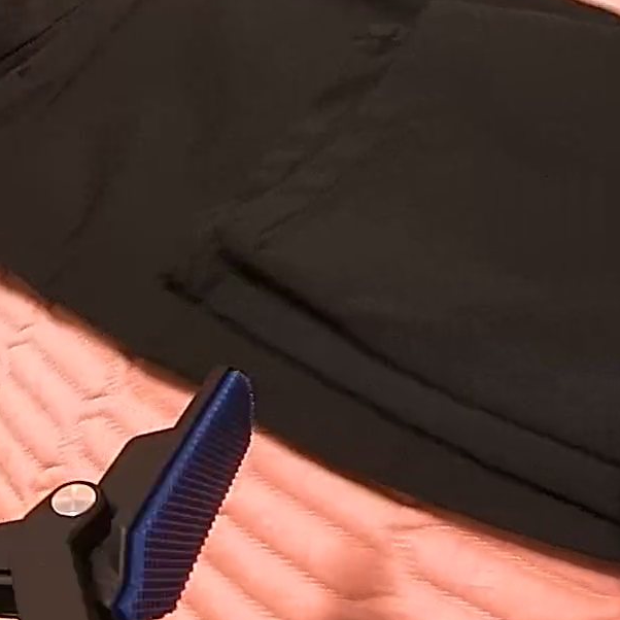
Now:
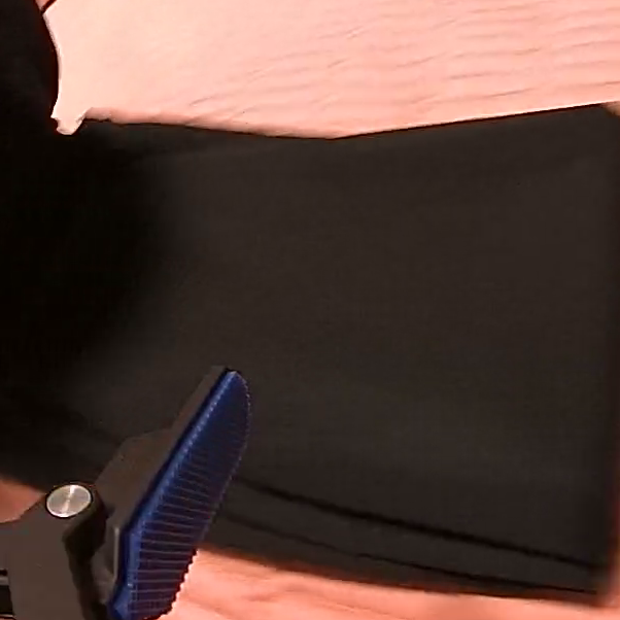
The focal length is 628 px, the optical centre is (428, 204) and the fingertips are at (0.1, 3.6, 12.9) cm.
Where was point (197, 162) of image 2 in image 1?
[508, 22]
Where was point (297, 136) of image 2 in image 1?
out of view
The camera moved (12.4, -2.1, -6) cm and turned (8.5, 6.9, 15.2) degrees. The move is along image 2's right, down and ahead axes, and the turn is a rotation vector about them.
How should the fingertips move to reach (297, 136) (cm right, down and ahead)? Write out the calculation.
In image 1: out of view, so can't triangulate
Depth ≈ 33.8 cm
Right of the camera ≈ -7.2 cm
Down from the camera ≈ -3.7 cm
Offset = (right, down, depth) - fingertips = (-7.2, -3.7, 33.8) - (0.1, 3.6, 12.9) = (-7.3, -7.3, 20.9) cm
Between the fingers? no
